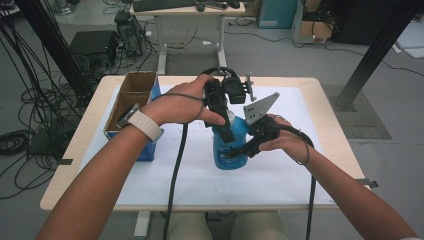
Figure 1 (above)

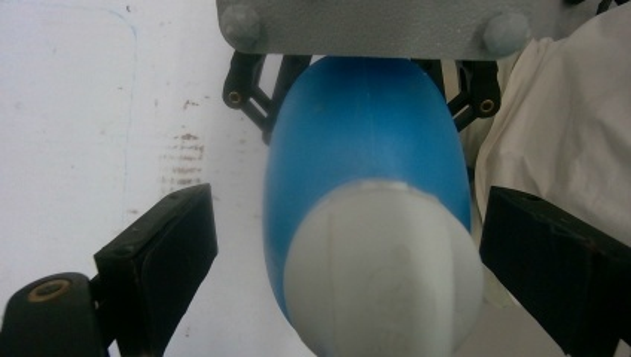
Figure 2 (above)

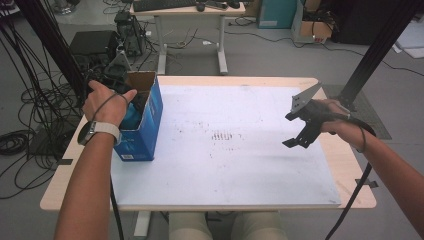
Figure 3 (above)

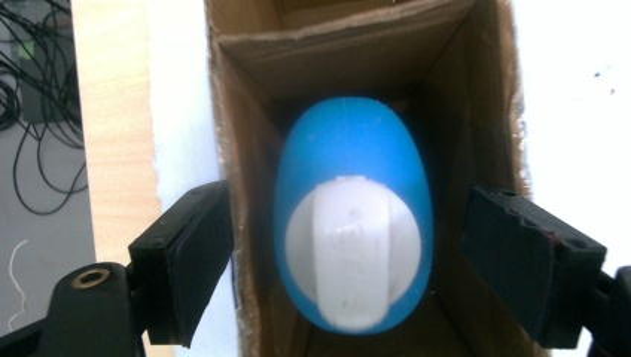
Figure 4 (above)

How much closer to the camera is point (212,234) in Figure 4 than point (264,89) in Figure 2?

23.6 centimeters.

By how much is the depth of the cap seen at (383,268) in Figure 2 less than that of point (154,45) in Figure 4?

22.6 centimeters.

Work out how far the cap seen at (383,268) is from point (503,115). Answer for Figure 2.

43.5 centimeters.

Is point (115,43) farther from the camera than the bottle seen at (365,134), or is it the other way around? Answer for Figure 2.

Point (115,43).

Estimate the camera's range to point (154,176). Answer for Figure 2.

32.2 centimeters.

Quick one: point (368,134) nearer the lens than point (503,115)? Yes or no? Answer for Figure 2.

Yes.

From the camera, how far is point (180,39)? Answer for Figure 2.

31.8 centimeters.

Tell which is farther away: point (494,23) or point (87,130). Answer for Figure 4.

Point (87,130).

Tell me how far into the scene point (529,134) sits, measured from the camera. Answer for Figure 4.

24.8 centimeters.

